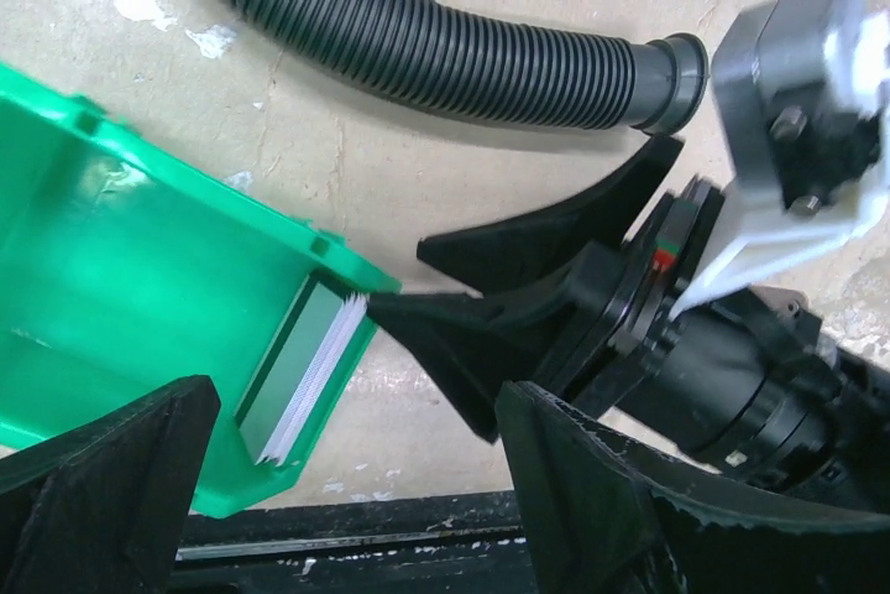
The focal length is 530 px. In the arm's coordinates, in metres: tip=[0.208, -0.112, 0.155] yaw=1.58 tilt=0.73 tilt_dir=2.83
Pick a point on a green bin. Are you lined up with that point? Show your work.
Green bin: at (85, 277)
Going straight down, the gripper lands at: (300, 315)
Offset right in the picture ≈ -0.100 m
Offset up in the picture ≈ 0.018 m
Picture right, in the arm's axes = (cos(yaw), sin(yaw)) = (cos(1.58), sin(1.58)) = (-0.009, 1.000)
Picture up, in the arm's axes = (-sin(yaw), cos(yaw)) = (-1.000, -0.009)
Move = offset right × picture right + offset up × picture up = -0.100 × (-0.009, 1.000) + 0.018 × (-1.000, -0.009) = (-0.017, -0.100) m
Target = tip + move = (0.208, -0.112) + (-0.017, -0.100) = (0.191, -0.212) m
Distance to move = √((-0.017)² + (-0.100)²) = 0.101 m
Lined up (within 0.02 m)? 0.101 ≥ 0.02, so no
